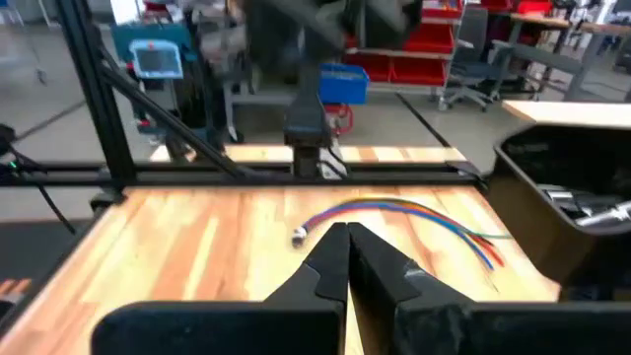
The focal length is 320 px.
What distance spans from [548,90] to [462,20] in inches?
51.78

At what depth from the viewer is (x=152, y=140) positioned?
2453 millimetres

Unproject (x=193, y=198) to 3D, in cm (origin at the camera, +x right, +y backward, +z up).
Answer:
(-23.7, -60.9, -3.8)

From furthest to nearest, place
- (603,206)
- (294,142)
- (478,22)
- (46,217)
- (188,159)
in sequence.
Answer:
1. (478,22)
2. (46,217)
3. (188,159)
4. (294,142)
5. (603,206)

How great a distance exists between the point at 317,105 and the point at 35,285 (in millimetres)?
500

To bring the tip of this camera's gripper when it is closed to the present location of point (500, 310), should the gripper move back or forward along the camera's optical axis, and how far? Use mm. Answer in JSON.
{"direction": "back", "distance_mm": 75}

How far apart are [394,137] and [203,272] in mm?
2539

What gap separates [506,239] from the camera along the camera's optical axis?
0.540m

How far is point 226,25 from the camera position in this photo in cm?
20.9

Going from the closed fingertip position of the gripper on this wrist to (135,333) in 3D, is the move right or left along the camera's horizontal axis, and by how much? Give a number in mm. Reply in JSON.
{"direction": "left", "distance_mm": 30}

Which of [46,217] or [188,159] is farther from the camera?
[46,217]

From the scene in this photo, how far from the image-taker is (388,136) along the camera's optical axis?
9.220ft

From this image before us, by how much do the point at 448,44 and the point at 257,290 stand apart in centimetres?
349.7

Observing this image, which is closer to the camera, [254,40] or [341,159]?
[254,40]

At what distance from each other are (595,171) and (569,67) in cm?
335.7

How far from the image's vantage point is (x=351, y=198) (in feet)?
2.052

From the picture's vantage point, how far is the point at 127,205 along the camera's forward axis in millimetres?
584

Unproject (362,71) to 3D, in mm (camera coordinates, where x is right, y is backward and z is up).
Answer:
(398, -2773, 939)

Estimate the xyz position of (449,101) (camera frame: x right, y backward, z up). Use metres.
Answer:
(1.455, -3.478, 0.855)

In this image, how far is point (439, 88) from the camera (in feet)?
11.274

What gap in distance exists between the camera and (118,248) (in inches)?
19.36

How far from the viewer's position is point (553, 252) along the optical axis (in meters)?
0.161

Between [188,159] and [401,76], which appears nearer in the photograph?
[188,159]

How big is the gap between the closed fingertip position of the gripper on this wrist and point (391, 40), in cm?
13.2

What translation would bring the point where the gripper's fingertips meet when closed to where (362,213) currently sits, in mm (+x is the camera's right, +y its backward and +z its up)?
(74, -479, -46)

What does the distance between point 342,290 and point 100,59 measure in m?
0.604

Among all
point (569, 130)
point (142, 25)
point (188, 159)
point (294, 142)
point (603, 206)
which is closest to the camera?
point (603, 206)
